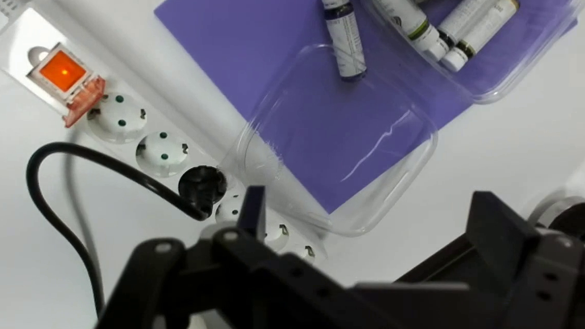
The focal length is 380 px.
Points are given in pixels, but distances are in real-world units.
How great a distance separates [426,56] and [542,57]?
16.9 centimetres

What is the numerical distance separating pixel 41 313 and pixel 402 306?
1.357 feet

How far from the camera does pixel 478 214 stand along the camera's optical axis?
0.497 feet

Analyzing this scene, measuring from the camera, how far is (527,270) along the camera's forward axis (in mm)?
94

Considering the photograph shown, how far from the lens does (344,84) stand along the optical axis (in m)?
0.354

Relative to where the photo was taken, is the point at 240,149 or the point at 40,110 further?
the point at 240,149

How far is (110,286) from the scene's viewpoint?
0.385 m

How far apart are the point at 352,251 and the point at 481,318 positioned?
0.375m

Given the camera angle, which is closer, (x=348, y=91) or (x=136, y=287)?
(x=136, y=287)

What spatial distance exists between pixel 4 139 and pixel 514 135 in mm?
506

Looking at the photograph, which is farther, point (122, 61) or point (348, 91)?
point (348, 91)

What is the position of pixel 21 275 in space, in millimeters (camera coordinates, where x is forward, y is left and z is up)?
(355, 250, -102)

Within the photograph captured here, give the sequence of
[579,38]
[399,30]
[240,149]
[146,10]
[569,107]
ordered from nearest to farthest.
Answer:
[146,10] < [399,30] < [240,149] < [579,38] < [569,107]

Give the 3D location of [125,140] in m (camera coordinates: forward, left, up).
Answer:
(0.290, 0.127, 0.018)

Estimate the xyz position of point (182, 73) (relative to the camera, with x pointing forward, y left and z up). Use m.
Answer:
(0.314, 0.092, 0.075)

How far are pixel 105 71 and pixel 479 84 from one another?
35.1 cm

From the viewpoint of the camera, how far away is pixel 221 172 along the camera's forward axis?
0.316 meters

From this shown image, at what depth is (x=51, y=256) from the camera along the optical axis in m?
0.355

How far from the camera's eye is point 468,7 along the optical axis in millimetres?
324

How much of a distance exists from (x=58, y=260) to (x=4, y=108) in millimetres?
148

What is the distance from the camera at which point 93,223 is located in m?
0.351

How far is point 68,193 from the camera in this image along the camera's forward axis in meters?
0.333

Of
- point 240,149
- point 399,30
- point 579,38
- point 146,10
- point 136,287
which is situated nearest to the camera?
point 136,287
